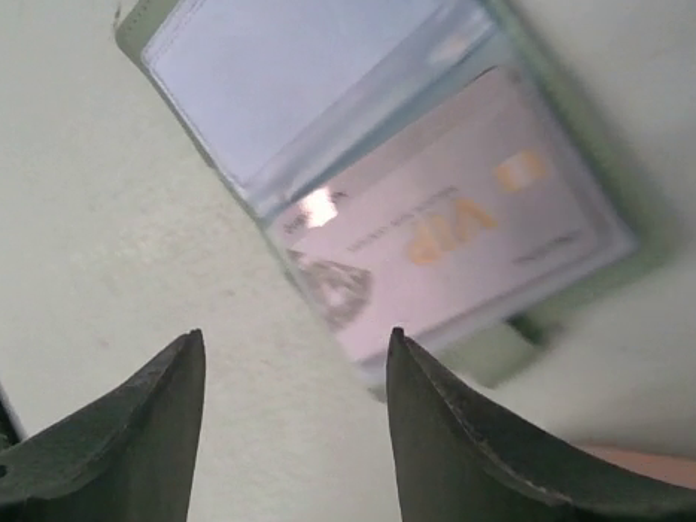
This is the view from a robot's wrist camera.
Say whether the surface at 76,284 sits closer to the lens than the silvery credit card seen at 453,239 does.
No
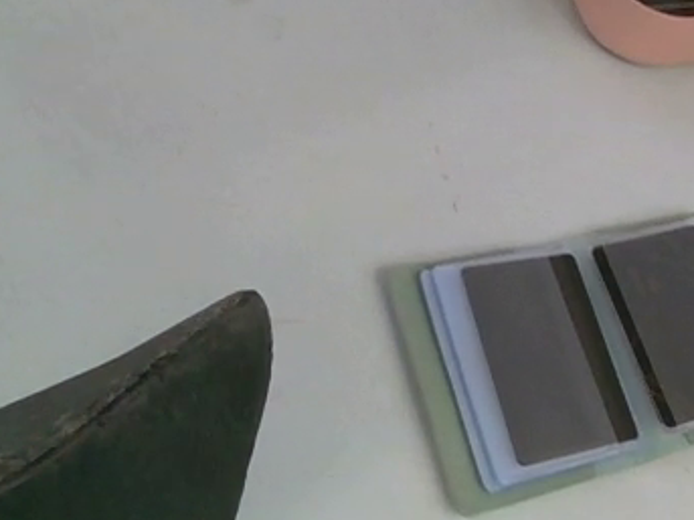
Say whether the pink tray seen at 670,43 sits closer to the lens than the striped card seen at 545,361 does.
No
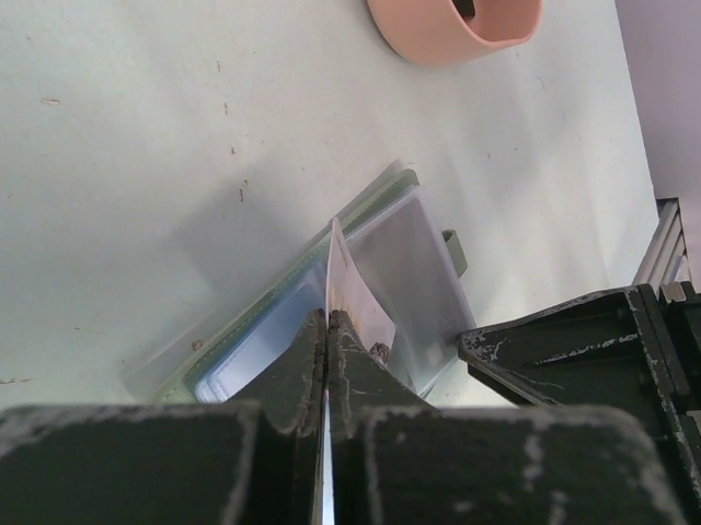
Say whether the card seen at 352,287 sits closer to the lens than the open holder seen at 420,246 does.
Yes
